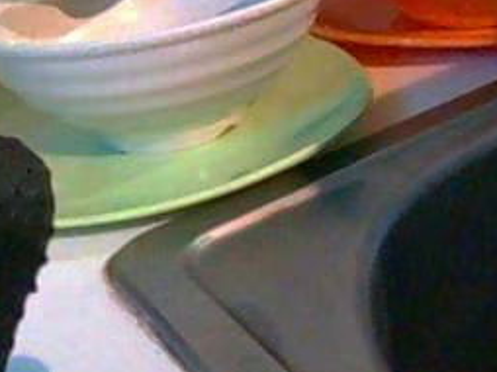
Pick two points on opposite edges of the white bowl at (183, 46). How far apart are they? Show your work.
Actual span ≈ 12.0 cm
Edge pixels: (7, 86), (315, 17)
Apparent span = √((315 - 7)² + (86 - 17)²) = 316 px
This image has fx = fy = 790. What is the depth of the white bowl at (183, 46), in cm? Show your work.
Distance from the camera = focal length × actual span / apparent span = 790 × 12.0 / 316 = 30.0 cm
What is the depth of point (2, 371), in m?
0.08
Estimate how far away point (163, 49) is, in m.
0.27
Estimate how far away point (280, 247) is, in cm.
26.5
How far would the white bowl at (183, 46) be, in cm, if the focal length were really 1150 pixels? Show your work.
Distance from the camera = focal length × actual span / apparent span = 1150 × 12.0 / 316 = 43.7 cm
